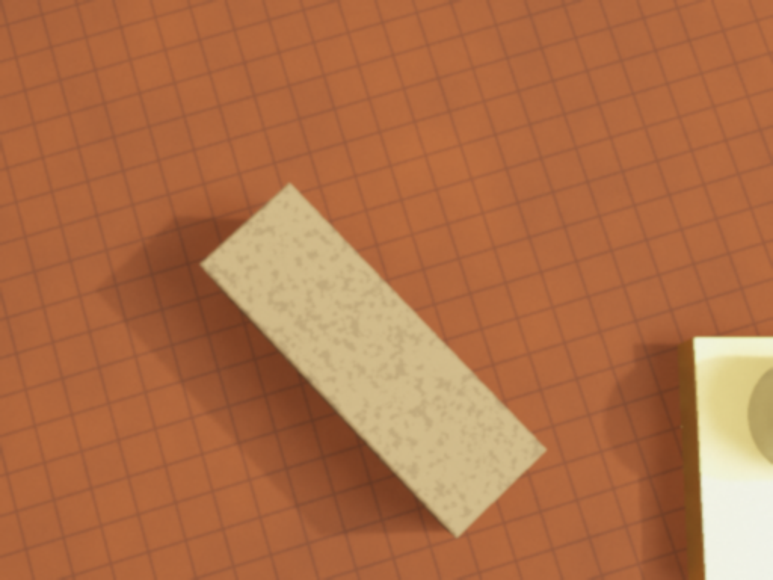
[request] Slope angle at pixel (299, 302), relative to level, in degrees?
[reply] About 0 deg.
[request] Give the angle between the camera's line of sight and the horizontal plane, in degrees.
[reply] About 80 deg.
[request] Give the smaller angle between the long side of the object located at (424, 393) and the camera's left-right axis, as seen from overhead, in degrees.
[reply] About 46 deg.
